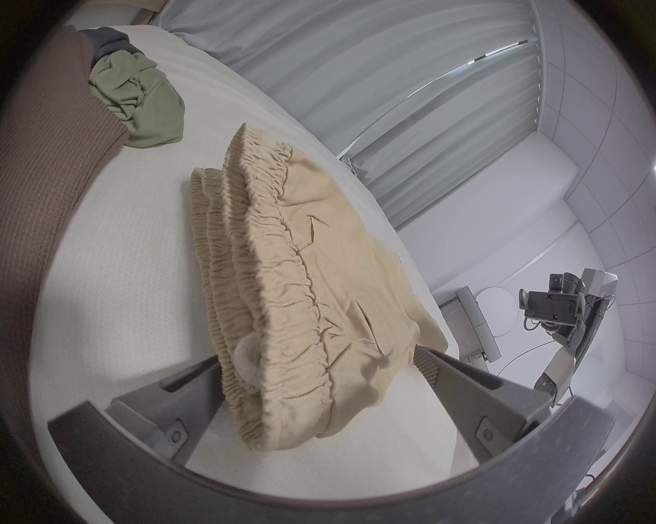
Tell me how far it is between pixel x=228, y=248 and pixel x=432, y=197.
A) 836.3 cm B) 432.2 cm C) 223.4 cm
C
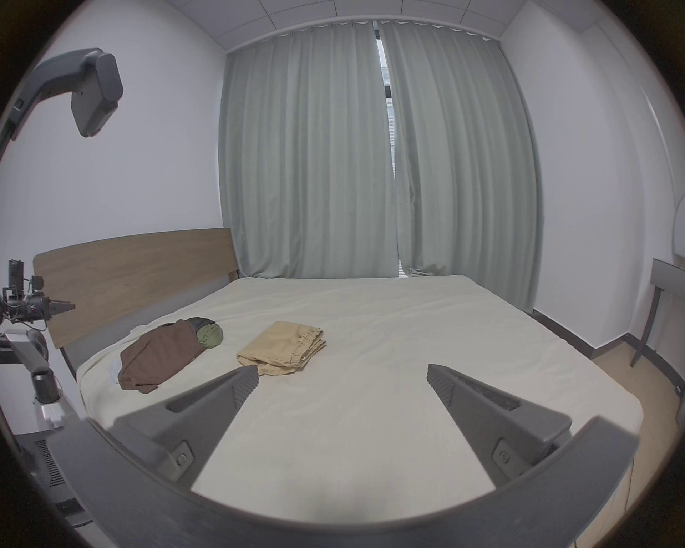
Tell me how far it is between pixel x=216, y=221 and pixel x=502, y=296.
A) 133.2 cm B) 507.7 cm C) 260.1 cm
C
